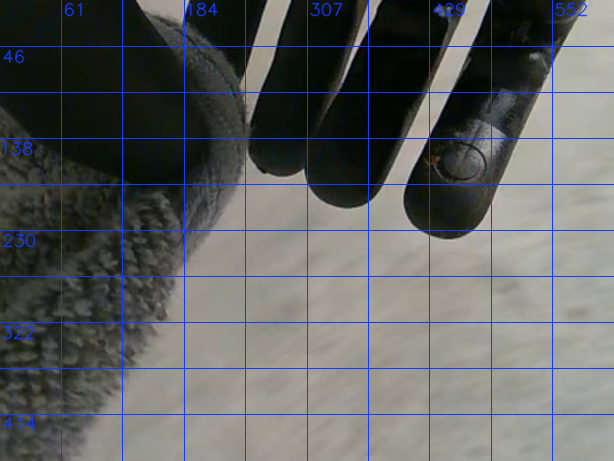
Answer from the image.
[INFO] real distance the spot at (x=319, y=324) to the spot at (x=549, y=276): 214 mm
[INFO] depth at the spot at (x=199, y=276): 572 mm
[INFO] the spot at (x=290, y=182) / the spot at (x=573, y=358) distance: 296 mm
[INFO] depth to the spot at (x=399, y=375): 562 mm
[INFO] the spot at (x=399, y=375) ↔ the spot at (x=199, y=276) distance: 198 mm
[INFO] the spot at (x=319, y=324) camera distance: 568 mm
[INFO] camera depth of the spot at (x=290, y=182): 597 mm
